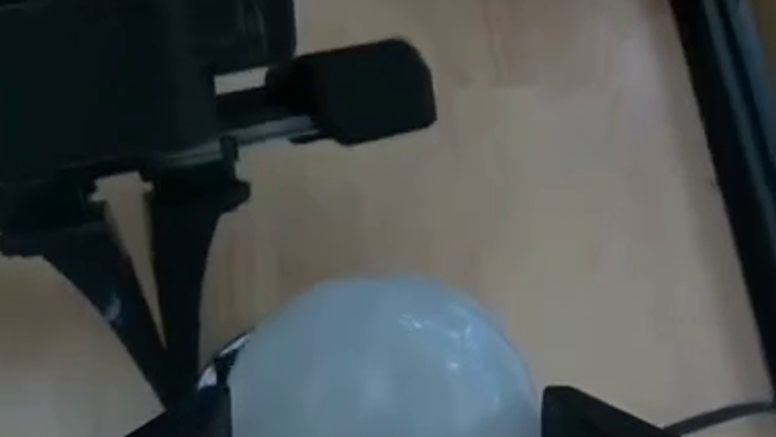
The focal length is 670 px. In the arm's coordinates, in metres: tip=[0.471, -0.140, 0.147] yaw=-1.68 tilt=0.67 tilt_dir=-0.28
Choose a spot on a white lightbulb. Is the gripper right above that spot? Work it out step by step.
White lightbulb: pixel (384, 393)
Where the gripper would land: (384, 408)
Offset right in the picture ≈ 0.000 m
Offset up in the picture ≈ 0.003 m
Picture right, in the arm's axes = (cos(yaw), sin(yaw)) = (cos(-1.68), sin(-1.68)) = (-0.109, -0.994)
Picture up, in the arm's axes = (-sin(yaw), cos(yaw)) = (0.994, -0.109)
Move = offset right × picture right + offset up × picture up = 0.000 × (-0.109, -0.994) + 0.003 × (0.994, -0.109) = (0.003, 0.000) m
New position = tip + move = (0.471, -0.140) + (0.003, 0.000) = (0.474, -0.140) m
Length of the move = √(0.003² + 0.000²) = 0.003 m
Lined up (within 0.02 m)? 0.003 < 0.02, so yes
